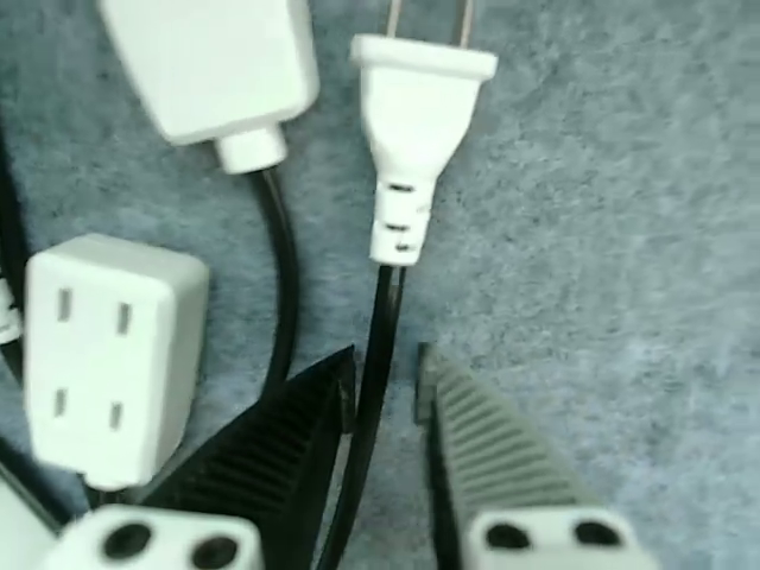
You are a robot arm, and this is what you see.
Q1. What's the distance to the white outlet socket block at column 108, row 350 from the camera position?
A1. 4.1 inches.

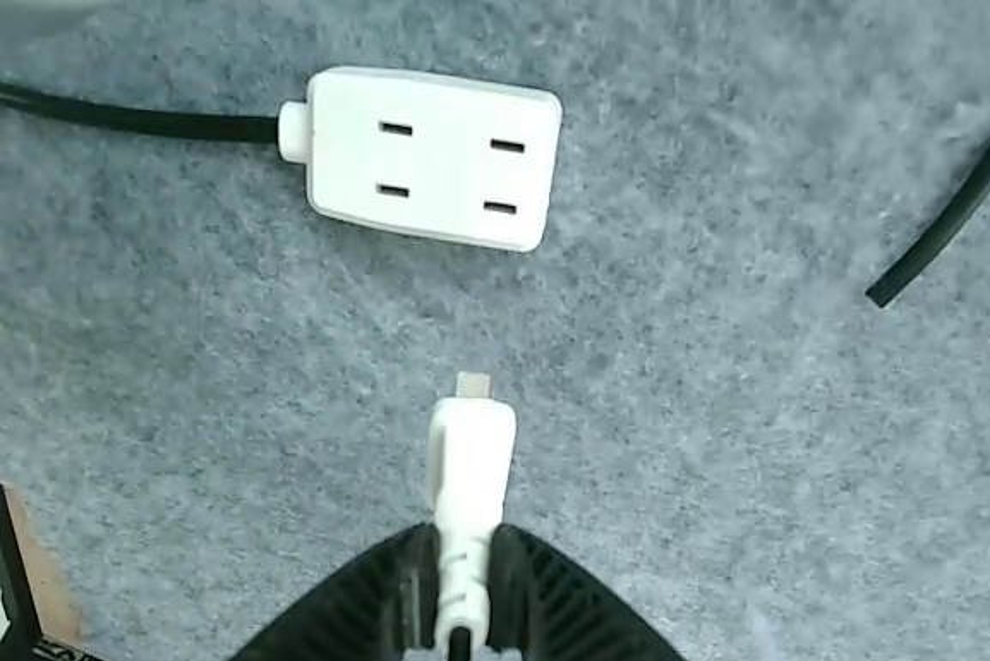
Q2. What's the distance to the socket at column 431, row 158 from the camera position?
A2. 6.5 inches.

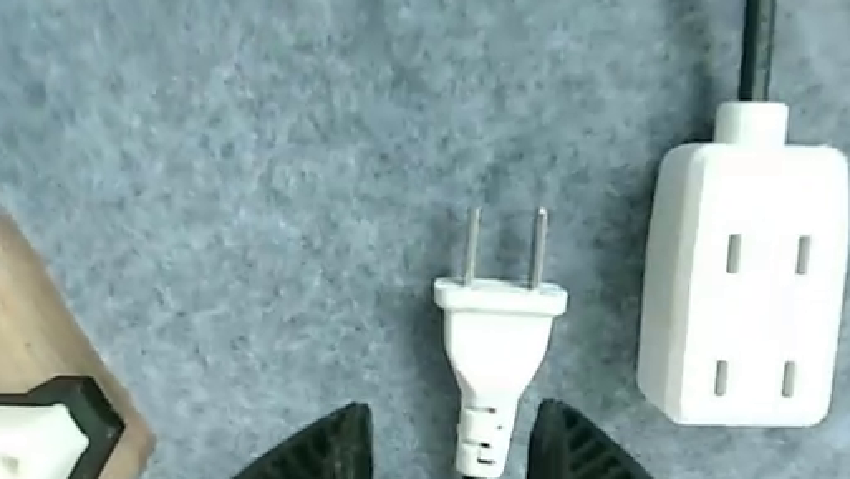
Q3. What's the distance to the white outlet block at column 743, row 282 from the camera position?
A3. 5.4 inches.

